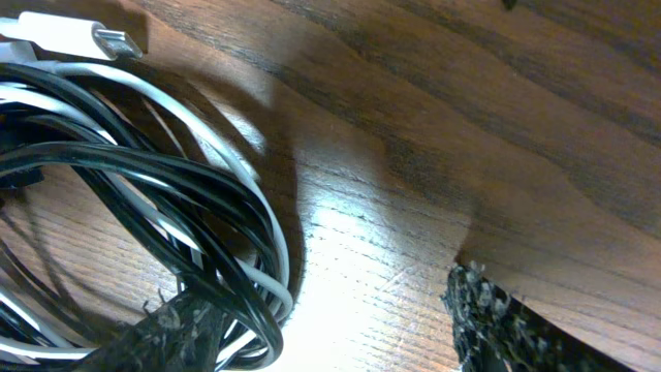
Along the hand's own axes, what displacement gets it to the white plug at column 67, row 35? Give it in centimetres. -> left: 5.6 centimeters, up: 7.1 centimeters, forward: 0.6 centimeters
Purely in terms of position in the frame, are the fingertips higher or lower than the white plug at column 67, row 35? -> lower
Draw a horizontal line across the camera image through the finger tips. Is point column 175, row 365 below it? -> yes
